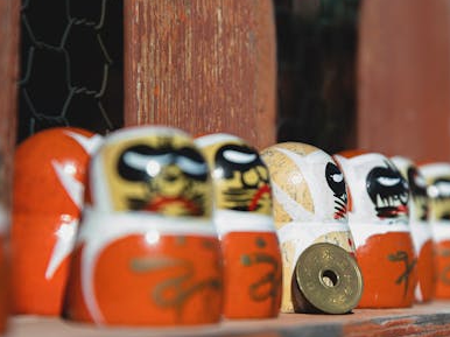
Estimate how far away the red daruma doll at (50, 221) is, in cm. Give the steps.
Endpoints: (61, 128), (20, 314)
Actual span ≈ 5.3 cm
Apparent span = √((61 − 20)² + (314 − 128)²) = 190 px
Focal length ≈ 1000 px
Depth = focal length × actual span / apparent span = 1000 × 5.3 / 190 = 27.9 cm
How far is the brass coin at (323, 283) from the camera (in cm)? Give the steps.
Endpoints: (327, 242), (327, 315)
Actual span ≈ 2.1 cm
Apparent span = 315 − 242 = 73 px
Depth = focal length × actual span / apparent span = 1000 × 2.1 / 73 = 28.8 cm
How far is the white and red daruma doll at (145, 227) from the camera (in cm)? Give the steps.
Endpoints: (144, 126), (144, 327)
Actual span ≈ 4.9 cm
Apparent span = 327 − 126 = 201 px
Depth = focal length × actual span / apparent span = 1000 × 4.9 / 201 = 24.4 cm
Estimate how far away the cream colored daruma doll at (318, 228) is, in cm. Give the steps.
Endpoints: (302, 143), (325, 314)
Actual span ≈ 5.2 cm
Apparent span = √((325 − 302)² + (314 − 143)²) = 173 px
Depth = focal length × actual span / apparent span = 1000 × 5.2 / 173 = 30.1 cm
